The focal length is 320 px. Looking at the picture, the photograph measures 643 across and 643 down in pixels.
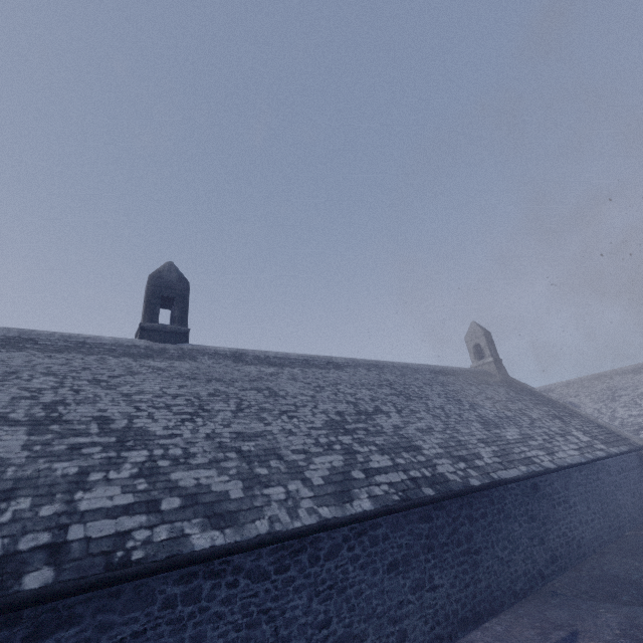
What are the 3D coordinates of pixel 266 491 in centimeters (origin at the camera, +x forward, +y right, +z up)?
(694, -118, -368)

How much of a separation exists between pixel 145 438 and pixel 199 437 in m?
1.21

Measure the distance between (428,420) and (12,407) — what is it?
41.5ft

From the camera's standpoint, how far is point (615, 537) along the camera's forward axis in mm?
12672

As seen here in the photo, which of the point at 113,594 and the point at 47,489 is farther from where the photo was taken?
the point at 47,489

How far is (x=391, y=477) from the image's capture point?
8.62 m

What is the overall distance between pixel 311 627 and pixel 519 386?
71.6ft

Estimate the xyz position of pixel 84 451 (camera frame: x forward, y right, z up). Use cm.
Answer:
(659, -485, -267)

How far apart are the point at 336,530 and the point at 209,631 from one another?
276cm

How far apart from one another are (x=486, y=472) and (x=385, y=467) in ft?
12.5

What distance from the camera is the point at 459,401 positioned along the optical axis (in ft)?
52.3

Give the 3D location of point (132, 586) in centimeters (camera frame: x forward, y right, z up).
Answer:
(484, -285, -398)

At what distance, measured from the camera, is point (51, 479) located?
5750 mm

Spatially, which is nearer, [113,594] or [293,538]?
[113,594]

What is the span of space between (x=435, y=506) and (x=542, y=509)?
523 cm

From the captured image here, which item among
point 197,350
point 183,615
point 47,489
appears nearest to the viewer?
point 183,615

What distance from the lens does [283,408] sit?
10.7 metres

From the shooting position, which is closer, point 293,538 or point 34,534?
point 34,534

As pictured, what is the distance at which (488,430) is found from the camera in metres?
13.6

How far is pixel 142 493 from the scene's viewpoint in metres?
6.01

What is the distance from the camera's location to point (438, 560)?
7887 millimetres

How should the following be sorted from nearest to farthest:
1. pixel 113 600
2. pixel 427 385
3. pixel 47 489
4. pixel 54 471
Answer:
pixel 113 600
pixel 47 489
pixel 54 471
pixel 427 385

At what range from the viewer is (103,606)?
459 cm
